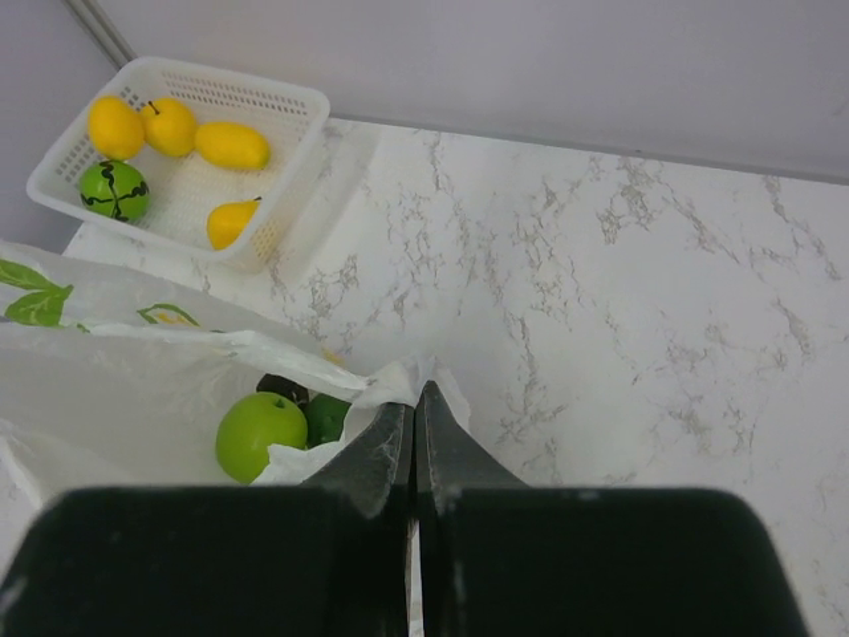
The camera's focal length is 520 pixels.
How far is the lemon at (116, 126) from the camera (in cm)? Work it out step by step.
Physical span ≈ 7.1 cm
Edges: (97, 149), (131, 109)
Apparent span = sqrt((131 - 97)^2 + (149 - 109)^2) = 52 px
Depth = focal length * physical span / apparent span = 520 * 7.1 / 52 = 71.0 cm
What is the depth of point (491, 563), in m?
0.031
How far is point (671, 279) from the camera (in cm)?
58.6
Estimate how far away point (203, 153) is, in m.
0.727
